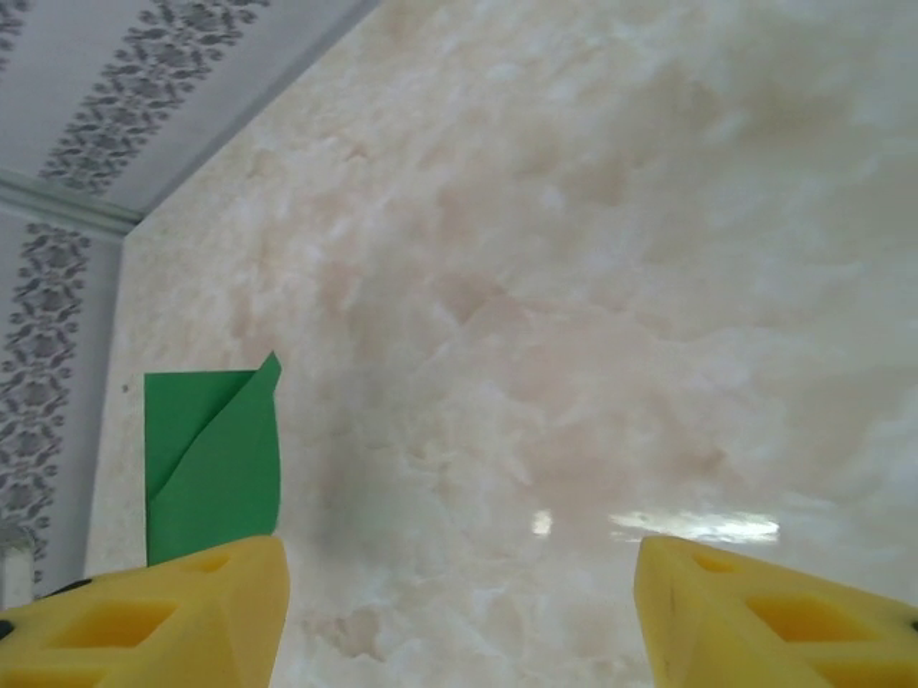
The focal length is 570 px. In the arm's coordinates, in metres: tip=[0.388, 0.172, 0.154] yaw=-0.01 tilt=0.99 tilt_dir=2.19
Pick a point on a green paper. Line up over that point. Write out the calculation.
Green paper: at (208, 422)
Spot straight below the gripper: (730, 538)
Gap right in the picture ≈ -0.190 m
Gap up in the picture ≈ 0.049 m
Picture right, in the arm's axes = (cos(yaw), sin(yaw)) = (cos(-0.01), sin(-0.01)) = (1.000, -0.010)
Picture up, in the arm's axes = (-sin(yaw), cos(yaw)) = (0.010, 1.000)
Move = gap right * picture right + gap up * picture up = -0.190 * (1.000, -0.010) + 0.049 * (0.010, 1.000) = (-0.190, 0.051) m
New position = tip + move = (0.388, 0.172) + (-0.190, 0.051) = (0.198, 0.223) m
Distance to move = sqrt((-0.190)^2 + 0.051^2) = 0.197 m
Lined up before moving (within 0.02 m)? 0.197 >= 0.02, so no
